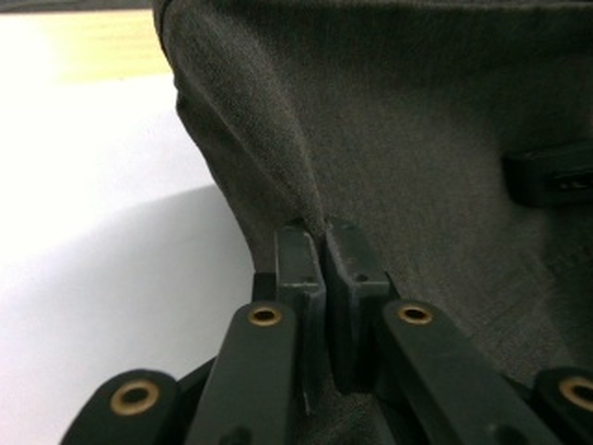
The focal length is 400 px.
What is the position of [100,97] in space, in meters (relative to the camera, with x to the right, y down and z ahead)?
(-0.125, -0.080, 0.252)

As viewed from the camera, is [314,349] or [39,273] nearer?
[314,349]

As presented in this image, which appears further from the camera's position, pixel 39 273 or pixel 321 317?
pixel 39 273

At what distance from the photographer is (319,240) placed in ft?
0.36

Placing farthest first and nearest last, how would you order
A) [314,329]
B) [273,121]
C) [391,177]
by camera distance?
[391,177] > [273,121] > [314,329]

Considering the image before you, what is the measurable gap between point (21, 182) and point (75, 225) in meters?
0.04

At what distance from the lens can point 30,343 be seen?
0.17 meters

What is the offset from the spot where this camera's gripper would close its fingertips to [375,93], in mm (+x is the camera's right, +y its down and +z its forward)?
(25, -57, 42)

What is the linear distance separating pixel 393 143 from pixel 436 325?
0.11m

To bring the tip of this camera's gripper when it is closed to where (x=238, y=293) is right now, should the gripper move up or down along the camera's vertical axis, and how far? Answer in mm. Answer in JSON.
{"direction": "down", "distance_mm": 31}

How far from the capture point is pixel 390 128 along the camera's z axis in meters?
0.16

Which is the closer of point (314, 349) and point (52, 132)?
point (314, 349)

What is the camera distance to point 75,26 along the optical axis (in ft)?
0.98

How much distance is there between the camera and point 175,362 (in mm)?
190

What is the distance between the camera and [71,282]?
0.629 ft

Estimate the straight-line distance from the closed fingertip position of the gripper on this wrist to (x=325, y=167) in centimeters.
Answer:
4.0

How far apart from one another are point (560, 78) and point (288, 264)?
159mm

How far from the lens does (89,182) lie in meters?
0.22

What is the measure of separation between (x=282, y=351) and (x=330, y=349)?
0.03 m

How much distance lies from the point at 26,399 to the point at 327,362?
149 millimetres

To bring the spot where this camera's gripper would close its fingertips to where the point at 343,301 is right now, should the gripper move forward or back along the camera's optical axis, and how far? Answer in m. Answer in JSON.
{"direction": "back", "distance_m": 0.033}

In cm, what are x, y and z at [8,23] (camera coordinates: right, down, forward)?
(-20.7, -14.3, 27.9)

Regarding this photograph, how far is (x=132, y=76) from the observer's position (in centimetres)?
27.0

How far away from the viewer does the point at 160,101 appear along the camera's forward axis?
267 mm

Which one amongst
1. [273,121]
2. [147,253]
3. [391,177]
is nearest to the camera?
[273,121]

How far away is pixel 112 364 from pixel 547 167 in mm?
213

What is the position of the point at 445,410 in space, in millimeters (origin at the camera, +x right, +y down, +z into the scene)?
(19, 24, 51)
